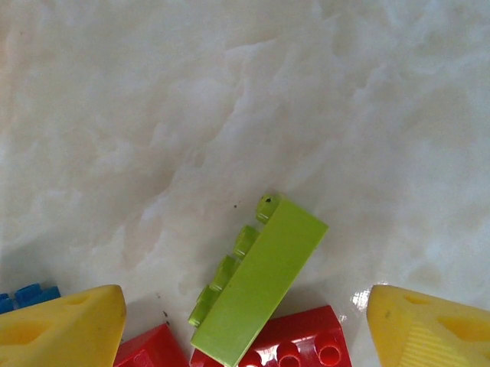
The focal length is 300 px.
Horizontally in the camera view, the space between the red brick located at <306, 348> and the blue brick located at <27, 293> lies on which side of the blue brick located at <27, 293>, left or right?
Answer: Right.
Which of the blue brick located at <27, 293> or the lime green brick located at <260, 284> does not have the other one to its right, from the camera's view?
Answer: The lime green brick.
If the photo is trimmed a little at a time from the bottom, which of the lime green brick located at <260, 284> or the red brick located at <306, 348> gets cut off first?
Answer: The red brick.
